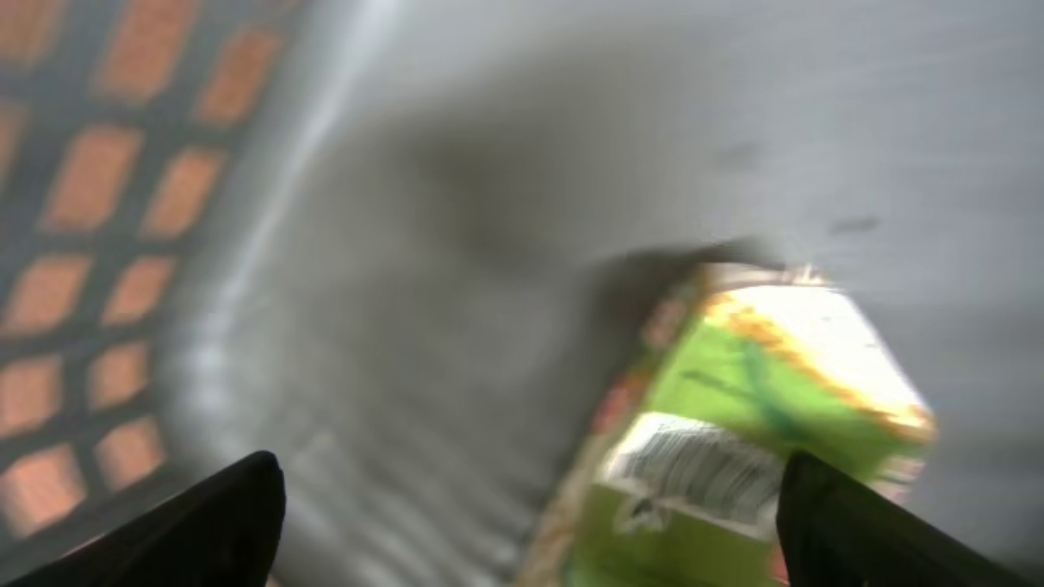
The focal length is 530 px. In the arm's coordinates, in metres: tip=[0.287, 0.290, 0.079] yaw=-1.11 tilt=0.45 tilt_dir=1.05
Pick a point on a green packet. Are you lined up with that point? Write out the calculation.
Green packet: pixel (759, 356)
Where the gripper would land: (573, 398)
Offset right in the picture ≈ 0.042 m
Offset up in the picture ≈ 0.022 m
Picture right, in the arm's axes = (cos(yaw), sin(yaw)) = (cos(-1.11), sin(-1.11)) = (0.445, -0.896)
Picture up, in the arm's axes = (-sin(yaw), cos(yaw)) = (0.896, 0.445)
Move = offset right · picture right + offset up · picture up = 0.042 · (0.445, -0.896) + 0.022 · (0.896, 0.445) = (0.038, -0.028) m
Goal = tip + move = (0.287, 0.290) + (0.038, -0.028) = (0.325, 0.262) m
Distance to move = √(0.038² + (-0.028)²) = 0.047 m
Lined up (within 0.02 m)? 0.047 ≥ 0.02, so no
